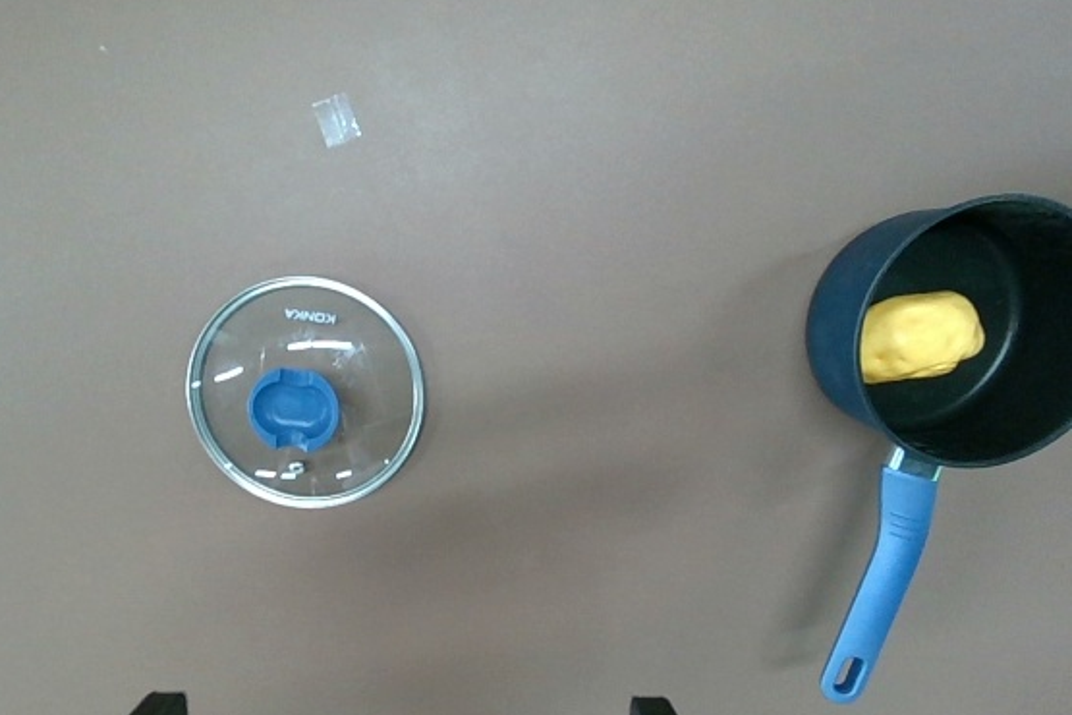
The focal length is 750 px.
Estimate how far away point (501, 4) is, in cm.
48.8
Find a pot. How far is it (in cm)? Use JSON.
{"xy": [995, 410], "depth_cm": 52.2}
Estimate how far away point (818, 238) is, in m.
0.525
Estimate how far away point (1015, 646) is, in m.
0.603
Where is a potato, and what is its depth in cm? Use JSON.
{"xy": [922, 335], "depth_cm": 49.6}
